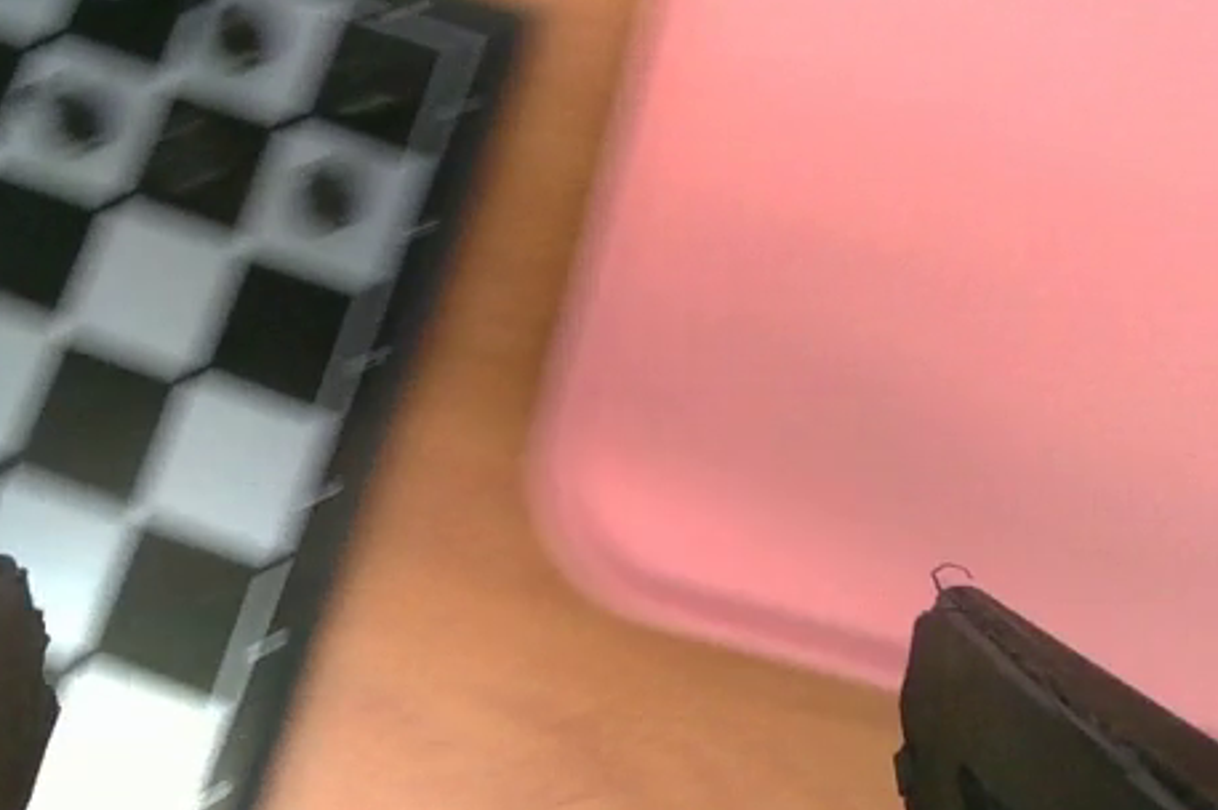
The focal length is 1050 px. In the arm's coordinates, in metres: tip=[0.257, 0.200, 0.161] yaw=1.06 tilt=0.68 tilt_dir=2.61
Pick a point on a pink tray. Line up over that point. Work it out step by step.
Pink tray: at (955, 270)
Where the gripper would land: (476, 564)
Gap right in the image ≈ 0.118 m
Gap up in the image ≈ 0.070 m
Image right, in the arm's axes = (cos(yaw), sin(yaw)) = (cos(1.06), sin(1.06)) = (0.489, 0.872)
Image up, in the arm's axes = (-sin(yaw), cos(yaw)) = (-0.872, 0.489)
Move = gap right · image right + gap up · image up = 0.118 · (0.489, 0.872) + 0.070 · (-0.872, 0.489) = (-0.003, 0.137) m
Target = tip + move = (0.257, 0.200) + (-0.003, 0.137) = (0.254, 0.337) m
Length of the move = √((-0.003)² + 0.137²) = 0.137 m
Lined up already (within 0.02 m)? 0.137 ≥ 0.02, so no
